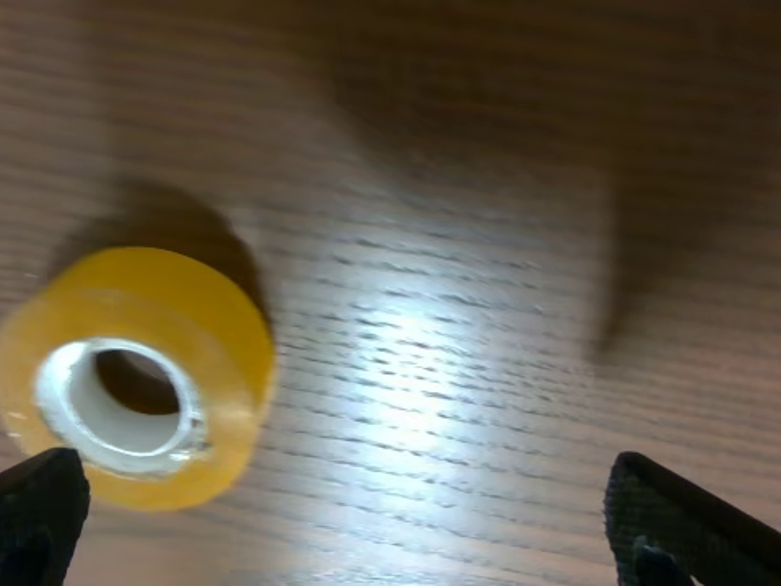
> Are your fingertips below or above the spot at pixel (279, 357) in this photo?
Below.
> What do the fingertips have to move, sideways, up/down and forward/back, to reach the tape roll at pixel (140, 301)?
33 mm left, 31 mm up and 11 mm forward.
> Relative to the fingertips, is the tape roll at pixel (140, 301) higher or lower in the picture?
Higher.
